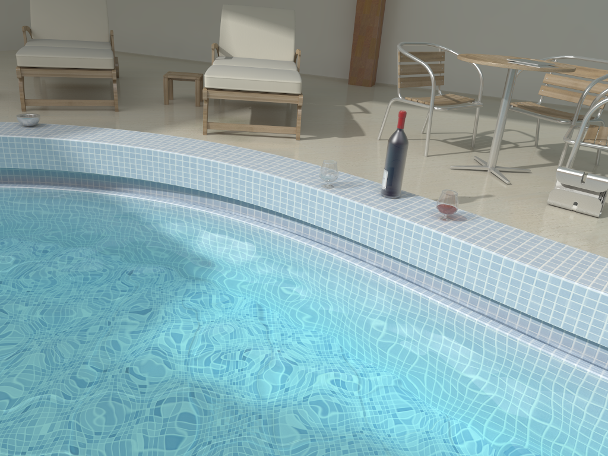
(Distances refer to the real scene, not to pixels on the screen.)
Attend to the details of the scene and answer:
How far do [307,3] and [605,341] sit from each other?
601 cm

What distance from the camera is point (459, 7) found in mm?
6316

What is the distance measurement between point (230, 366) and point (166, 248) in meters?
1.01

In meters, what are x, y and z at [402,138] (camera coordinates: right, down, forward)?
(0.48, -0.44, 2.57)

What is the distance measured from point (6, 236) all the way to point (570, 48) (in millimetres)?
6123

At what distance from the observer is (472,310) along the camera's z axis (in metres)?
2.40

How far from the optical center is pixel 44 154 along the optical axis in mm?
3264

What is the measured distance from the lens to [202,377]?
1.84 metres

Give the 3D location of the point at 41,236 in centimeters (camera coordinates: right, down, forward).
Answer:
(-137, 4, 275)

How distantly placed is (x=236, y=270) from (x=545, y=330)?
1.41m

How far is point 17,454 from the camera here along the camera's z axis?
1492 millimetres

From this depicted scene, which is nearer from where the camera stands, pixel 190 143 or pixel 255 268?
pixel 255 268

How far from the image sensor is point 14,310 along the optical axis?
6.99 ft

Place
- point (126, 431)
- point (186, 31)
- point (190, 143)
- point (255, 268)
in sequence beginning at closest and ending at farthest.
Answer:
point (126, 431), point (255, 268), point (190, 143), point (186, 31)

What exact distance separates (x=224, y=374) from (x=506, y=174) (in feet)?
8.21

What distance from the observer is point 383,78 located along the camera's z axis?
22.6 feet

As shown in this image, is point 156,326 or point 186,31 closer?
point 156,326

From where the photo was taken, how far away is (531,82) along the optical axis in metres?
6.37

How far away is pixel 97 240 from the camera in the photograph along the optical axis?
275 cm

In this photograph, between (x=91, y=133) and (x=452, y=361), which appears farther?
(x=91, y=133)

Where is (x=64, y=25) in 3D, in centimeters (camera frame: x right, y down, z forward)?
(-235, -199, 517)

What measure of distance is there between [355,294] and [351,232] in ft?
1.21

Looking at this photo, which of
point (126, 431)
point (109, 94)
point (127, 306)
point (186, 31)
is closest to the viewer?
point (126, 431)
